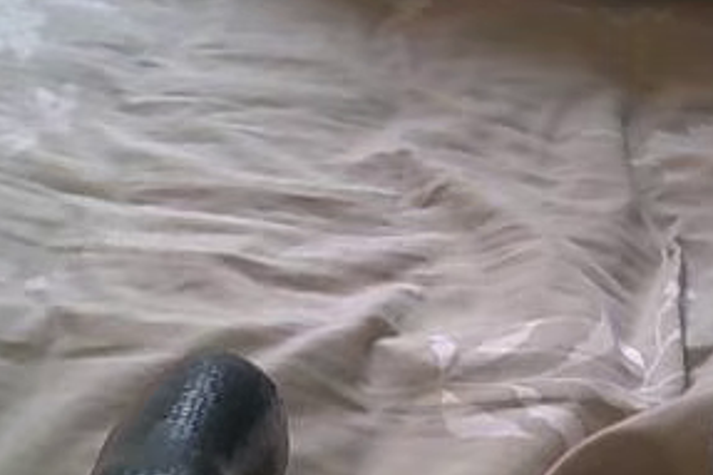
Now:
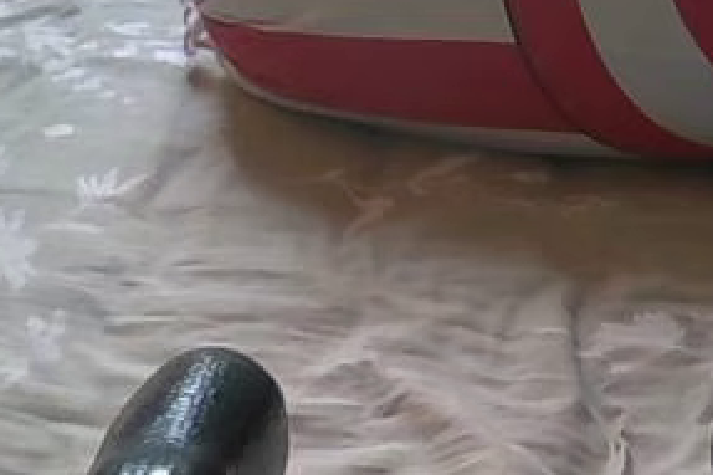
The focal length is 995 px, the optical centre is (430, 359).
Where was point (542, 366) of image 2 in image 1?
[593, 168]
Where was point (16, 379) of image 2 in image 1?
[23, 147]
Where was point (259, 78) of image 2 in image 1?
out of view
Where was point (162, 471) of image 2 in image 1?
on the gripper
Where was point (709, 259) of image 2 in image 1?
out of view
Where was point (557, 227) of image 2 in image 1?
[608, 35]
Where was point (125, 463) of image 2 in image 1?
on the gripper
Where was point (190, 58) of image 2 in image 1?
out of view
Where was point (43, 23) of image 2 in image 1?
out of view
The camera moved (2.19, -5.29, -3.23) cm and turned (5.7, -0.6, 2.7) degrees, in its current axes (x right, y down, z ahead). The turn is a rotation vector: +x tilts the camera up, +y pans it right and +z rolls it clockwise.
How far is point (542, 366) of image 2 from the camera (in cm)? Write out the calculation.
Same point in image 1: (593, 168)
Lens distortion: small
Corrected for the turn = (593, 168) rotated by (-5.7, 0.6, -2.7) degrees = (595, 261)
Parallax in y = 261 - 366 = -105 px
Pixels from centre = 261 - 359 = -98 px
Depth = (focal length · move down - pixels from centre · move ahead) / parallax = (995 · (-5.29) - (-98) · (-3.23)) / (-105) = (-5263.55 - 316.54) / (-105) = -5580.09 / (-105) = 53.1 cm
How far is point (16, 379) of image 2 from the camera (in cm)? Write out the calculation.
Same point in image 1: (23, 147)
Lens distortion: small
Corrected for the turn = (23, 147) rotated by (-5.7, 0.6, -2.7) degrees = (34, 268)
Parallax in y = 268 - 379 = -111 px
Pixels from centre = 268 - 359 = -91 px
Depth = (focal length · move down - pixels from centre · move ahead) / parallax = (995 · (-5.29) - (-91) · (-3.23)) / (-111) = (-5263.55 - 293.93) / (-111) = -5557.48 / (-111) = 50.1 cm
